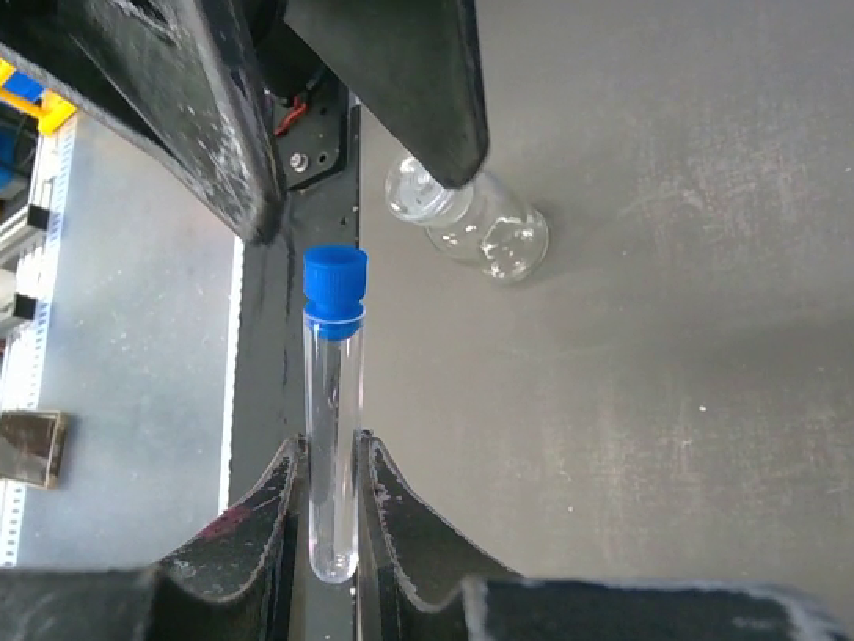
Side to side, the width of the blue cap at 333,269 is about 0.012 m.
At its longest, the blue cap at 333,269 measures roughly 0.018 m.
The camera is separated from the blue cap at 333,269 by 0.115 m.
